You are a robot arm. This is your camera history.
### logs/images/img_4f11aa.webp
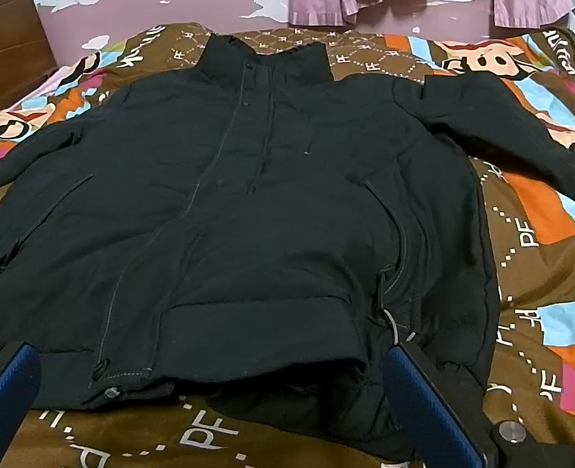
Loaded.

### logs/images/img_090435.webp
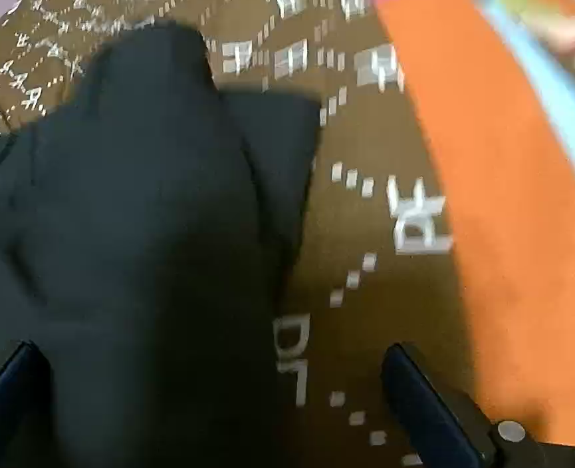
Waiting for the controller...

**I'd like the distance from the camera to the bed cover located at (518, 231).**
14 cm

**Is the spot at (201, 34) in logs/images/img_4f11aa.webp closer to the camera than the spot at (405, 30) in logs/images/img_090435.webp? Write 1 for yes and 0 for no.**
0

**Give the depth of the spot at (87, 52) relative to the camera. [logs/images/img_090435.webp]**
40 cm

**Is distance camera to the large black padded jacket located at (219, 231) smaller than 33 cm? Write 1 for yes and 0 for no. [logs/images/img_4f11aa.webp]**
1

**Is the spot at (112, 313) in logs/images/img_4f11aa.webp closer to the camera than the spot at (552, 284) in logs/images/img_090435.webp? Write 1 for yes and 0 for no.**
0

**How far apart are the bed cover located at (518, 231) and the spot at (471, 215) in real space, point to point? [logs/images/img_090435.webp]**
2 cm

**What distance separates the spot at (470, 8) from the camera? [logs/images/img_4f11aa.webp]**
121 cm

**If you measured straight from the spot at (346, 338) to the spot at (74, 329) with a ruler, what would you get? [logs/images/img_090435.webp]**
9 cm

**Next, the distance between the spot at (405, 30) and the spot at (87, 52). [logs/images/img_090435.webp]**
36 cm

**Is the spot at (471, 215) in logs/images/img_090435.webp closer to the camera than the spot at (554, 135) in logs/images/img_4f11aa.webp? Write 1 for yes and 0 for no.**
1

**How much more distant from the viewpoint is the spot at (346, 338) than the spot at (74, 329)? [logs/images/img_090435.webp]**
4 cm

